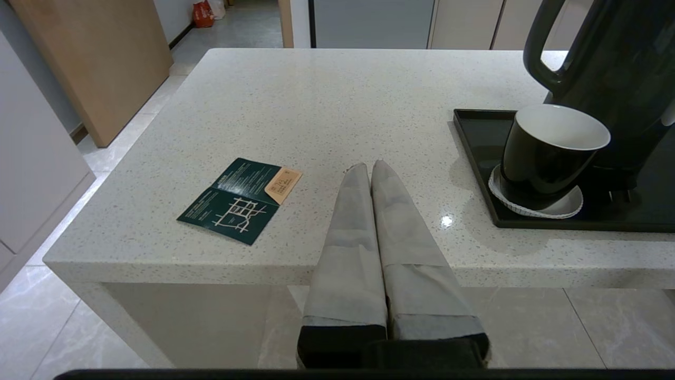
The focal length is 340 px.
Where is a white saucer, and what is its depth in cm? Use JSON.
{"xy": [566, 207], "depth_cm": 38.0}
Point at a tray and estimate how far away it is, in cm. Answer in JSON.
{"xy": [636, 210], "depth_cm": 39.6}
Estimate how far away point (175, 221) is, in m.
0.390
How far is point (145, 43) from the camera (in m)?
2.367
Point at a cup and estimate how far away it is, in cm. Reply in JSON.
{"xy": [542, 168], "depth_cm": 34.6}
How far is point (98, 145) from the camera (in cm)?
192.0
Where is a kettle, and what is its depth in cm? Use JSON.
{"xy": [613, 81], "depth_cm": 38.0}
